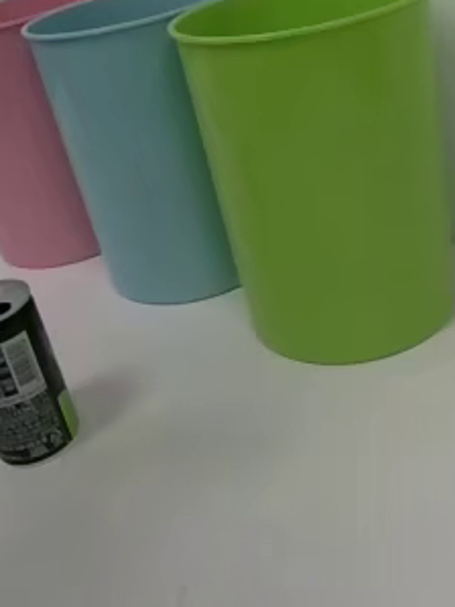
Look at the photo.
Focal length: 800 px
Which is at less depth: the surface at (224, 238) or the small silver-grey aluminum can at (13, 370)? the small silver-grey aluminum can at (13, 370)
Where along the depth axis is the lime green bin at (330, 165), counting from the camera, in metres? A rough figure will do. 0.45 m
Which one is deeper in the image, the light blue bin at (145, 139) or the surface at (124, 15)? the surface at (124, 15)
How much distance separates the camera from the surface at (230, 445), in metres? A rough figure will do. 0.48 m
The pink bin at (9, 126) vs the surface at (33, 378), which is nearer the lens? the surface at (33, 378)
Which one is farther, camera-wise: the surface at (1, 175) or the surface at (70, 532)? the surface at (1, 175)
